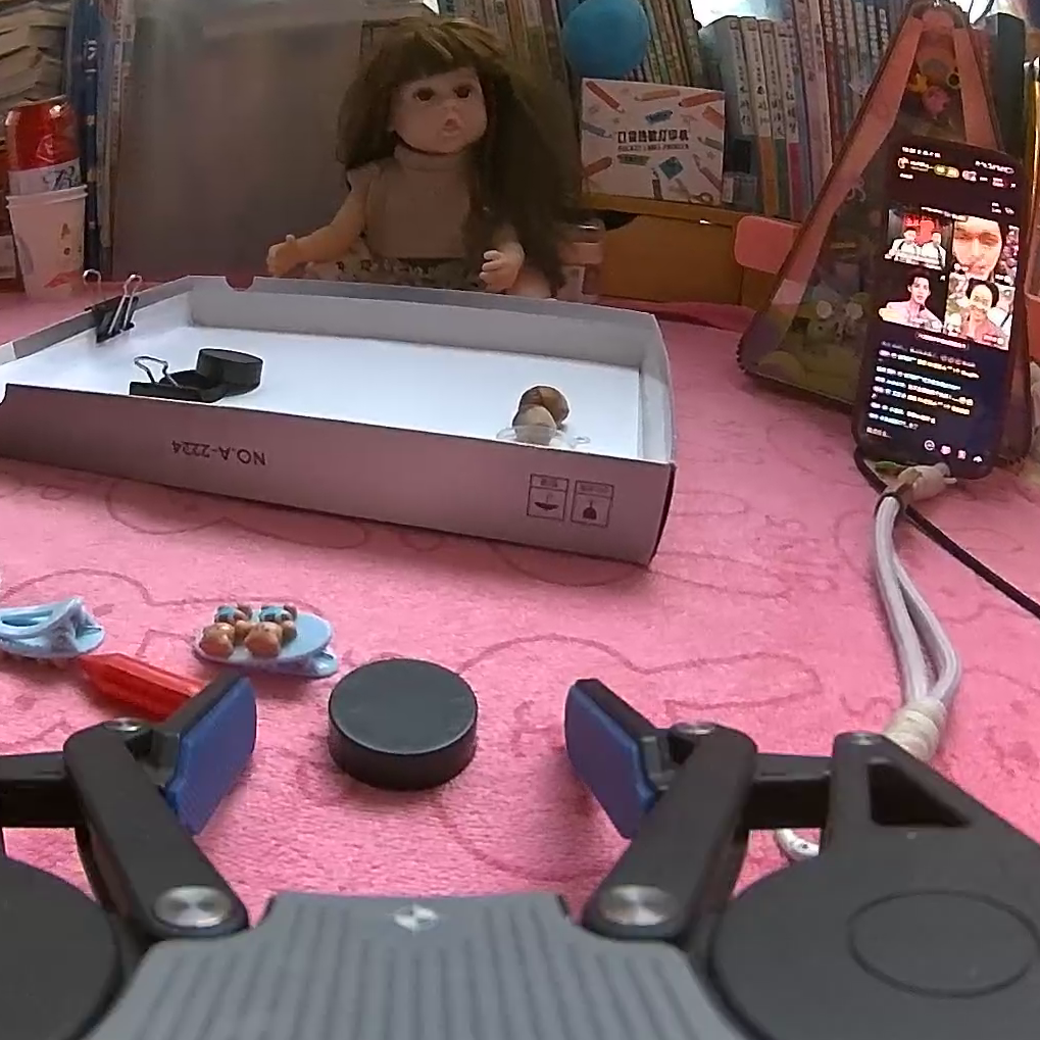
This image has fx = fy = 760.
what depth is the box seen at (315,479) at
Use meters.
0.255 m.
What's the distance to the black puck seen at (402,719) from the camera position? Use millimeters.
160 mm.
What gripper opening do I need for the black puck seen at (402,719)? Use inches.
1.2 in.
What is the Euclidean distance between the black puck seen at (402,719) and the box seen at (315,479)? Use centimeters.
11.4 cm.
